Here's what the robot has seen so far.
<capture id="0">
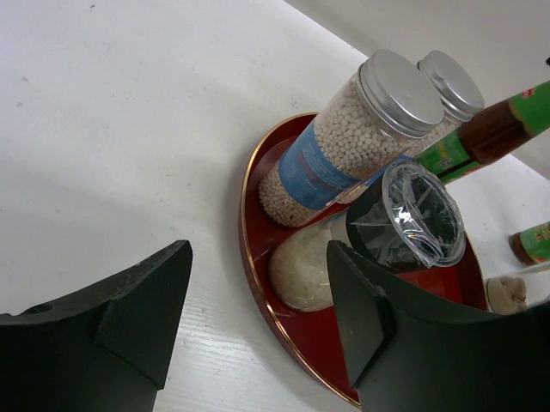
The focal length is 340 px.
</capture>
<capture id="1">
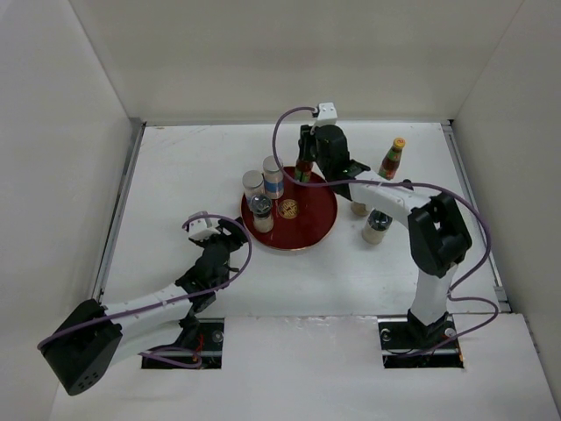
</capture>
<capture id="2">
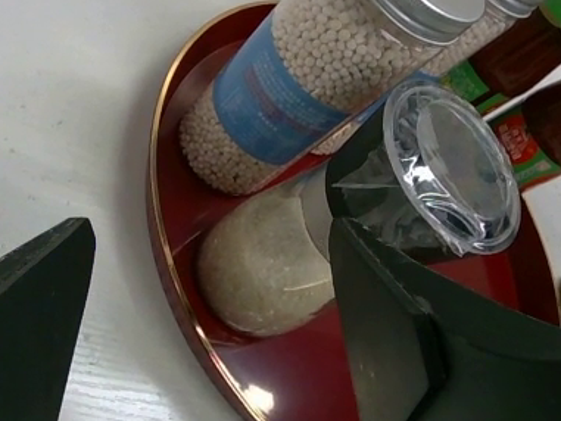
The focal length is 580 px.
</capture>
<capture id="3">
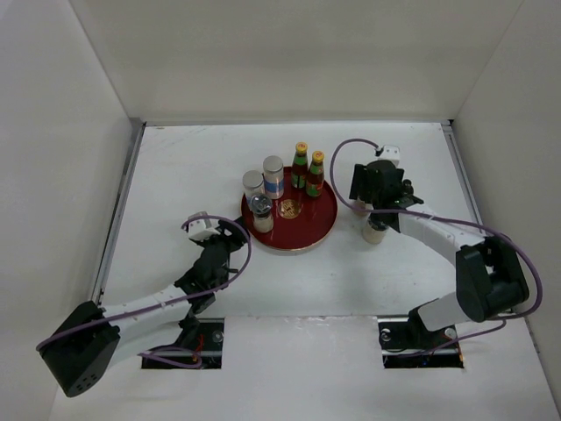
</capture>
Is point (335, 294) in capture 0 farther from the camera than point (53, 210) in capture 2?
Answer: No
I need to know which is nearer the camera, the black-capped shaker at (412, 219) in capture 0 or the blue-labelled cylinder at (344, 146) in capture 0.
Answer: The black-capped shaker
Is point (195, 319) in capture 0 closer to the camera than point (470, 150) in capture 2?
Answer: No
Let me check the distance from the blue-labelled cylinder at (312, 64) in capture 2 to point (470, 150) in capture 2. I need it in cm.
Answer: Approx. 6.6 cm
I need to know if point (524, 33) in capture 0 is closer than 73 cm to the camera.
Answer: Yes
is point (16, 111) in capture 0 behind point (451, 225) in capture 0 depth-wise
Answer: Yes
